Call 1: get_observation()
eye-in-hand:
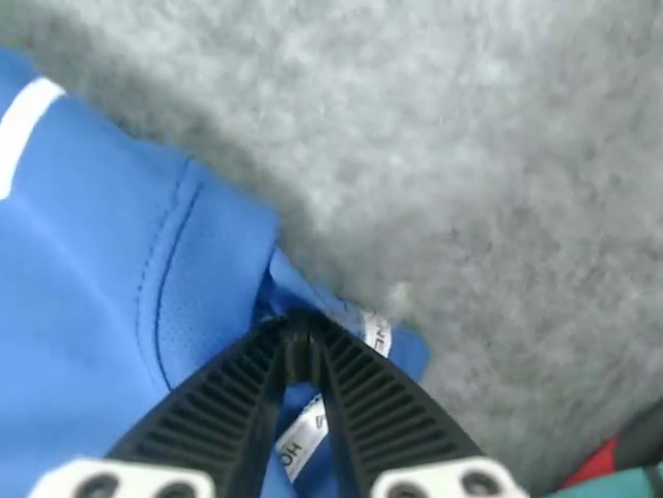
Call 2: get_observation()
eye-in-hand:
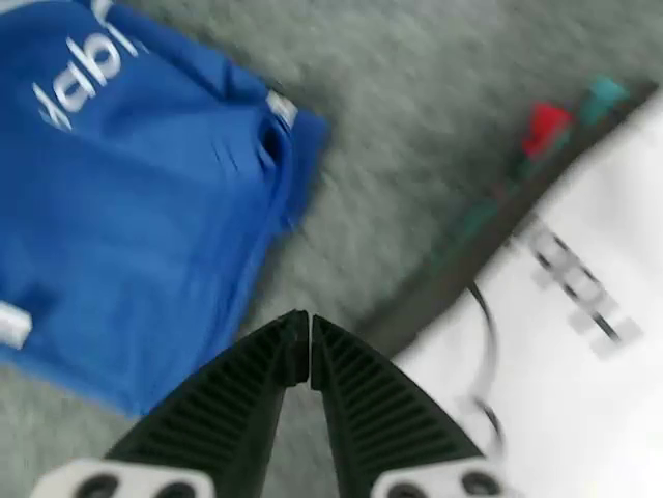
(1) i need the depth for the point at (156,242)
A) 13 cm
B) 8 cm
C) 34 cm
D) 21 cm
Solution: D) 21 cm
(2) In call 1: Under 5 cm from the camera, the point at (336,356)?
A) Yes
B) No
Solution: B) No
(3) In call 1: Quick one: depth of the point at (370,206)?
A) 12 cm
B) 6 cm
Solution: A) 12 cm
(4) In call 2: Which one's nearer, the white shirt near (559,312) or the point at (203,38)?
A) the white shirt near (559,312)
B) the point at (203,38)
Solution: A) the white shirt near (559,312)
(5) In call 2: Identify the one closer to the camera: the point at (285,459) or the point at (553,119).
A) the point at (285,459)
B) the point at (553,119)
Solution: B) the point at (553,119)
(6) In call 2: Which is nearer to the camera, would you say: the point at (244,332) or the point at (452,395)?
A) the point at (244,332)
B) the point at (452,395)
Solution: B) the point at (452,395)
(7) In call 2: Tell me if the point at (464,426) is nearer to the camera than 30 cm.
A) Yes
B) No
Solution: A) Yes
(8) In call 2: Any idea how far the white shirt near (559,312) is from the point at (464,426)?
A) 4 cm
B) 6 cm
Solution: B) 6 cm
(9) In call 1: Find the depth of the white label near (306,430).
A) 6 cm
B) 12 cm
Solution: B) 12 cm
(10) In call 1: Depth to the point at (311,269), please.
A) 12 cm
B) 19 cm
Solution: A) 12 cm
